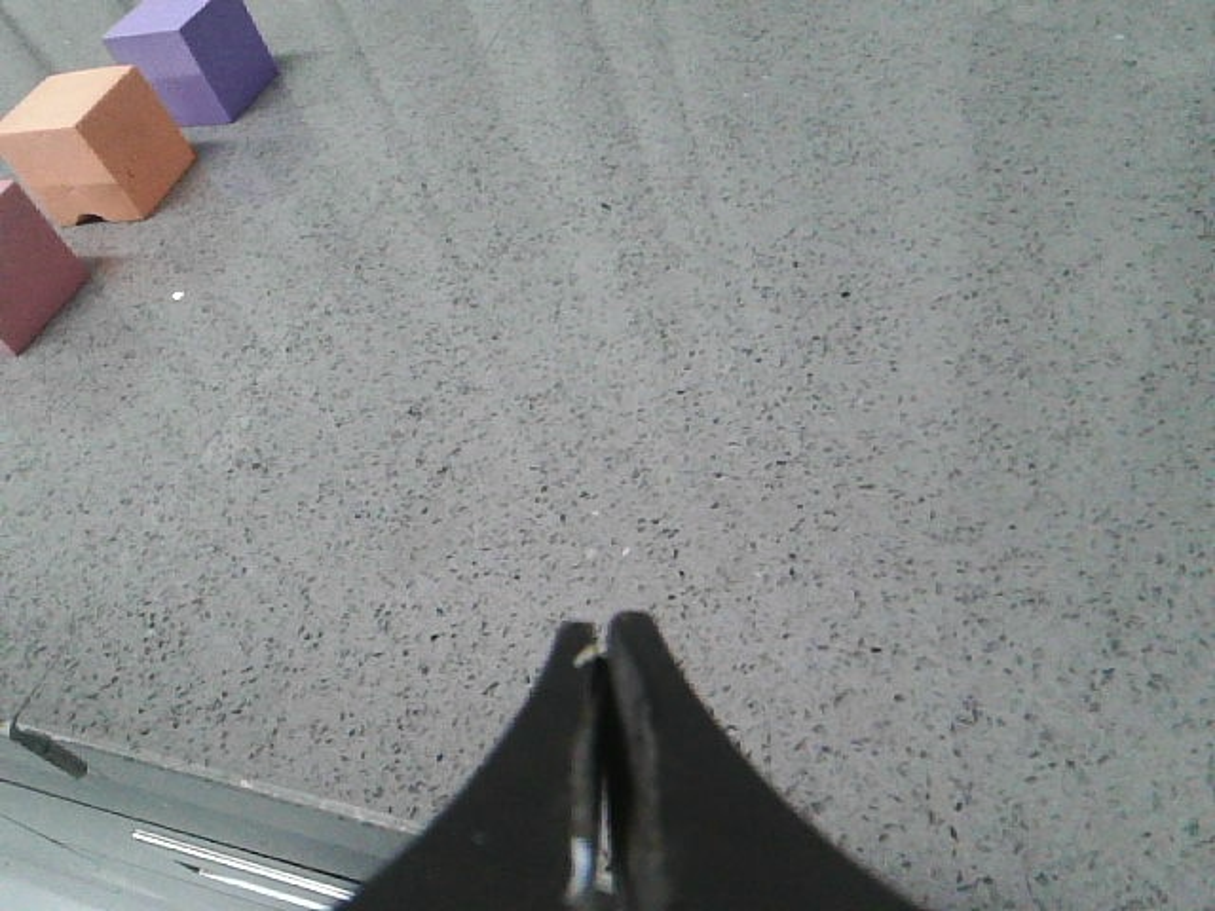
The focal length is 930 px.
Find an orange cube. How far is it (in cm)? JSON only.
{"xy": [95, 143], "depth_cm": 48.2}
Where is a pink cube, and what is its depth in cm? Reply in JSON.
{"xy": [44, 274], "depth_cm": 45.7}
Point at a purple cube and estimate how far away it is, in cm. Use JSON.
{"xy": [200, 52], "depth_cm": 54.3}
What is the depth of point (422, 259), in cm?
42.8
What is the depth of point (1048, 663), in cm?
24.1
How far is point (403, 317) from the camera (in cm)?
40.2
